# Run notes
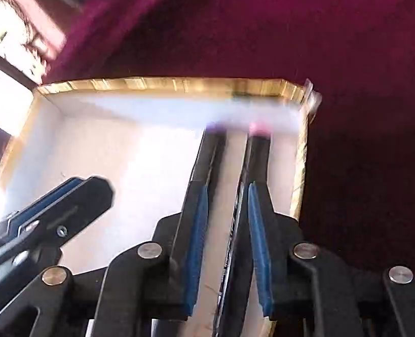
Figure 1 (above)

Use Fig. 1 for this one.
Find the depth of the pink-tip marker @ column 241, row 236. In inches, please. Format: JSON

{"answer_in": 6.8}

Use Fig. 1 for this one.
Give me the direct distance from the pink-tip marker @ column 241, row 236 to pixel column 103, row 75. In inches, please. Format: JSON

{"answer_in": 8.1}

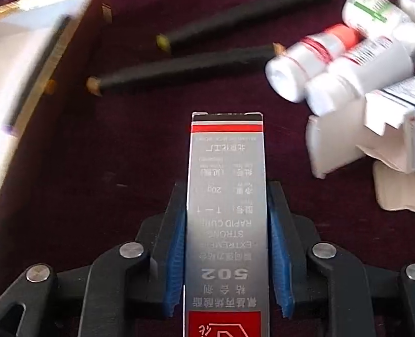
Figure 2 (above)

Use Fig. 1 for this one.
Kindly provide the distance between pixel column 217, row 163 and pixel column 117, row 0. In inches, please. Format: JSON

{"answer_in": 10.5}

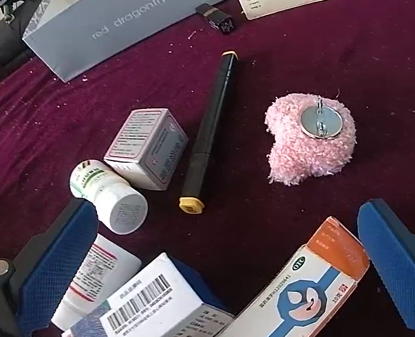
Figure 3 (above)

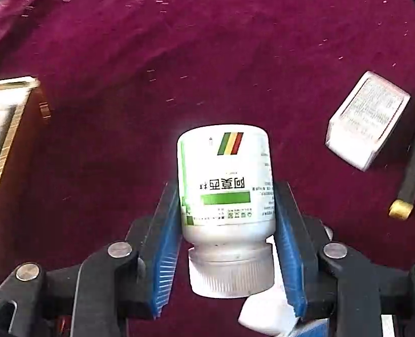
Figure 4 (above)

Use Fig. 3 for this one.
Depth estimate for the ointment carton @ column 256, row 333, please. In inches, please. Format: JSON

{"answer_in": 4.5}

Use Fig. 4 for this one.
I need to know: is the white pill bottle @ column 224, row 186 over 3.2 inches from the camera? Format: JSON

{"answer": true}

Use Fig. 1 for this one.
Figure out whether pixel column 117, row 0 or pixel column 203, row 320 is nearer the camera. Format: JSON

{"answer": "pixel column 203, row 320"}

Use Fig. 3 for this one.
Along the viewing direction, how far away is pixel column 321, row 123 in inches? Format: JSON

{"answer_in": 6.0}

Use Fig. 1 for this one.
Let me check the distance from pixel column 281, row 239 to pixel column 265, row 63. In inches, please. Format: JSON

{"answer_in": 6.4}

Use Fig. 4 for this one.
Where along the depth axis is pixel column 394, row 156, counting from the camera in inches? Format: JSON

{"answer_in": 7.1}

